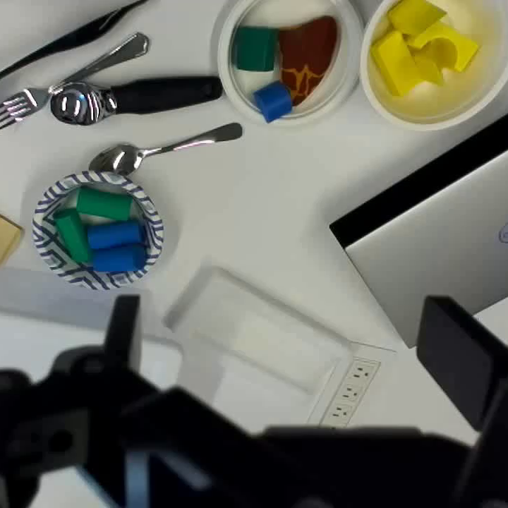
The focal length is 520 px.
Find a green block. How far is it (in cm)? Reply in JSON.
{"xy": [255, 48], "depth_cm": 51.1}
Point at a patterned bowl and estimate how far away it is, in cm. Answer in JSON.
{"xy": [47, 243], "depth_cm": 60.1}
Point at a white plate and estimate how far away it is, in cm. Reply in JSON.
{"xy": [231, 92], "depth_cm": 54.8}
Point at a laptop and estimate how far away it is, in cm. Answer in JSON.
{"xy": [495, 226], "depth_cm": 58.9}
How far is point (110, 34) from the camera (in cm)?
53.1
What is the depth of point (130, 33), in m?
0.53
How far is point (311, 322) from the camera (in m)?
0.70
